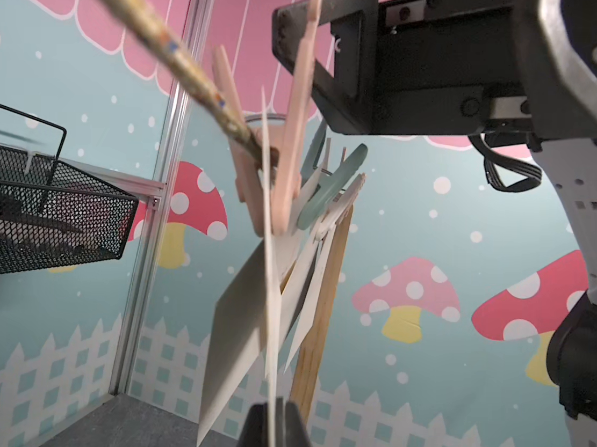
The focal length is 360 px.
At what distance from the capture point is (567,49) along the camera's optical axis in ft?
0.362

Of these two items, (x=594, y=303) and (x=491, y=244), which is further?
(x=491, y=244)

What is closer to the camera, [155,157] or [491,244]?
[491,244]

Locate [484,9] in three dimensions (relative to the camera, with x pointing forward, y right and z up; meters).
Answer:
(0.163, 0.080, 0.087)

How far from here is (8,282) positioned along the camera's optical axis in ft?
1.618

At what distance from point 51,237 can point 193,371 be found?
53.3 centimetres

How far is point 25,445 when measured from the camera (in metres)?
0.576

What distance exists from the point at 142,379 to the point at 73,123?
55.7cm

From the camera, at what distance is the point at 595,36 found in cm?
13.3

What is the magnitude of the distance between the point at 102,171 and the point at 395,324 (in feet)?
1.998

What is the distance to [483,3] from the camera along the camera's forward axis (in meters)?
0.160

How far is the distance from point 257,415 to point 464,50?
6.71 inches

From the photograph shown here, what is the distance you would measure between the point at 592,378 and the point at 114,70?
0.754 meters

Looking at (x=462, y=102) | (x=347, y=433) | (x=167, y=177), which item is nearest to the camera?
(x=462, y=102)

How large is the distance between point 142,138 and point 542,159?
0.673 meters

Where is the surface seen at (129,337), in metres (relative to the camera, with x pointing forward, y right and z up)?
(0.790, -0.385, -0.243)

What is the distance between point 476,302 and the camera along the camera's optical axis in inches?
27.89

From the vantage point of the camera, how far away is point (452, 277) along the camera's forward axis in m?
0.715

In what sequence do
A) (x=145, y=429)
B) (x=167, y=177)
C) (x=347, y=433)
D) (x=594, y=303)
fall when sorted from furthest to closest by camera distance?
1. (x=167, y=177)
2. (x=347, y=433)
3. (x=145, y=429)
4. (x=594, y=303)

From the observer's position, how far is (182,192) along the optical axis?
2.627 ft

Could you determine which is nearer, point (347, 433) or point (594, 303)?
point (594, 303)

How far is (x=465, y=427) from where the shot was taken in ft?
2.324

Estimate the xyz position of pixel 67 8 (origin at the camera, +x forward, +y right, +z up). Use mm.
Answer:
(502, -344, 299)
